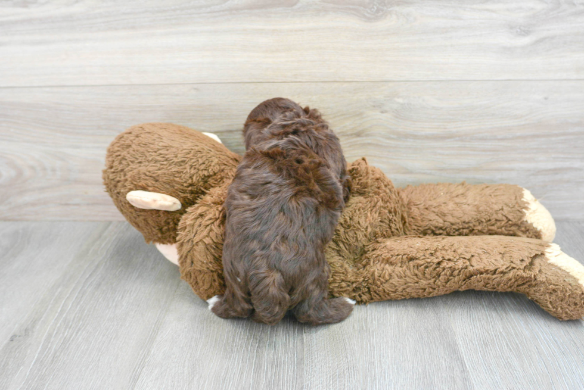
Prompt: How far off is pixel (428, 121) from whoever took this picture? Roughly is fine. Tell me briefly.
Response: Roughly 0.74 m from the viewpoint.

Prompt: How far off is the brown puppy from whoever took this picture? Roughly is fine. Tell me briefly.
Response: Roughly 0.56 m from the viewpoint.

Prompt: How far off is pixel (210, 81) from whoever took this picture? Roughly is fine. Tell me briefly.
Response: Roughly 0.72 m from the viewpoint.

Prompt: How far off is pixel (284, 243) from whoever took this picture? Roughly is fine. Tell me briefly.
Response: Roughly 0.56 m from the viewpoint.

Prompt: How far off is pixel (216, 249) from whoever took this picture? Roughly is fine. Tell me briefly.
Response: Roughly 0.61 m from the viewpoint.

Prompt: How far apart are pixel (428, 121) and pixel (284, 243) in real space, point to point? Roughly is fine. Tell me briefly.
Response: Just about 0.31 m.

